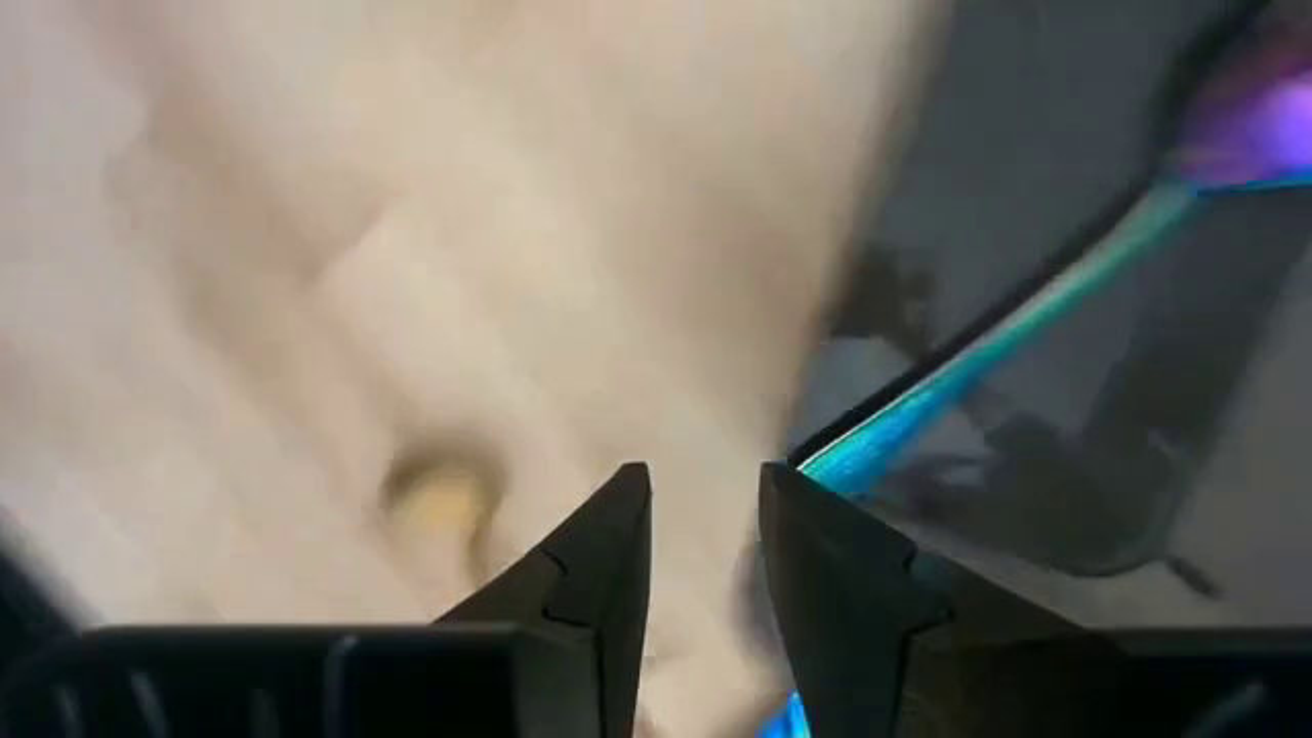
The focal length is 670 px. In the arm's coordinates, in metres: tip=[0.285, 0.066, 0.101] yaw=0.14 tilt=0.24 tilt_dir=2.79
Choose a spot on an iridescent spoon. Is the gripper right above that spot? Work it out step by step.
Iridescent spoon: pixel (1241, 150)
Where the gripper would land: (759, 345)
Gap right in the image ≈ 0.130 m
Gap up in the image ≈ 0.061 m
Image right, in the arm's axes = (cos(yaw), sin(yaw)) = (cos(0.14), sin(0.14)) = (0.990, 0.140)
Image up, in the arm's axes = (-sin(yaw), cos(yaw)) = (-0.140, 0.990)
Move = gap right · image right + gap up · image up = 0.130 · (0.990, 0.140) + 0.061 · (-0.140, 0.990) = (0.120, 0.079) m
Target = tip + move = (0.285, 0.066) + (0.120, 0.079) = (0.405, 0.145) m
Length of the move = √(0.120² + 0.079²) = 0.144 m
Lined up (within 0.02 m)? 0.144 ≥ 0.02, so no
